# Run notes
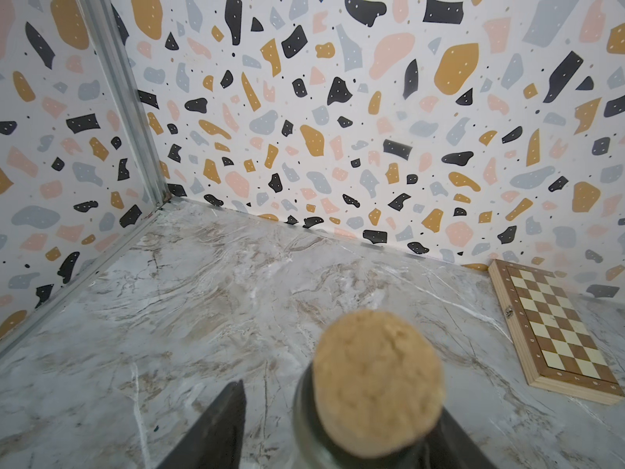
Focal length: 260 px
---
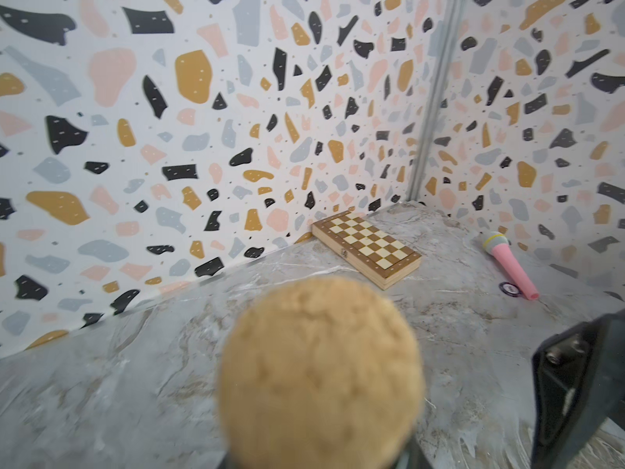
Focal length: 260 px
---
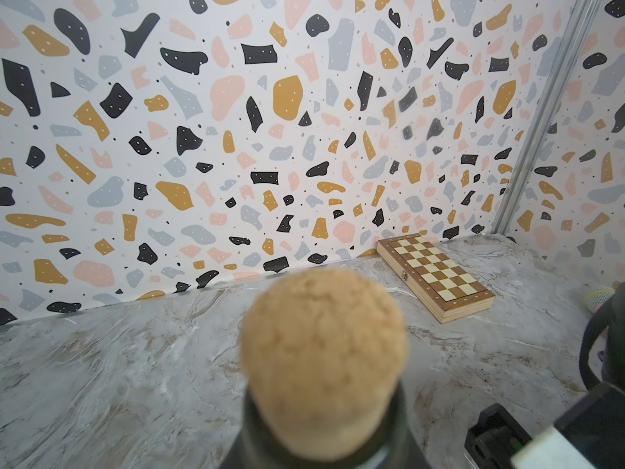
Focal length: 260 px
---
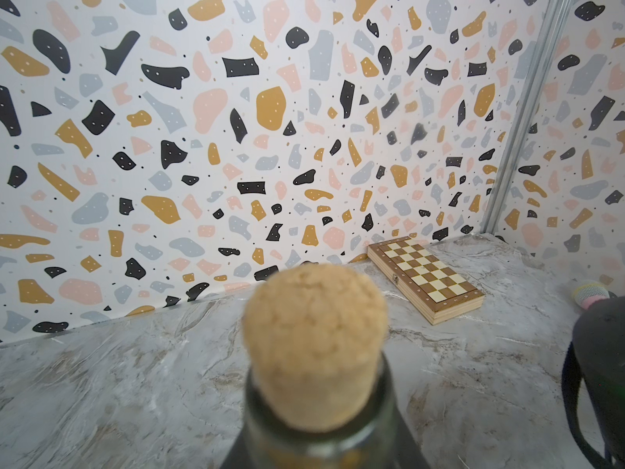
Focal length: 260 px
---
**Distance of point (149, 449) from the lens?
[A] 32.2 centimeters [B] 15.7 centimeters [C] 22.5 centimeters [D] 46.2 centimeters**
A

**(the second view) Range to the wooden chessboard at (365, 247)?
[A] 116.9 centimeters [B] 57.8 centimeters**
B

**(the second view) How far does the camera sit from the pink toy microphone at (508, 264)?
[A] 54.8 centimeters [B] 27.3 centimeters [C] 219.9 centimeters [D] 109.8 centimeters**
A

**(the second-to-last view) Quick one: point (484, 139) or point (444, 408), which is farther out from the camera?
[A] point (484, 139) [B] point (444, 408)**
A

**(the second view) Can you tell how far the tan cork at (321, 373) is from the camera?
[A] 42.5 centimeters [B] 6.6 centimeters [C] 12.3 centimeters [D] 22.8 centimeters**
B

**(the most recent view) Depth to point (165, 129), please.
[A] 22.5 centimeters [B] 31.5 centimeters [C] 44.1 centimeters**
C

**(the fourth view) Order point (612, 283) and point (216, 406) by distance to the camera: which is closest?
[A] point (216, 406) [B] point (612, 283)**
A

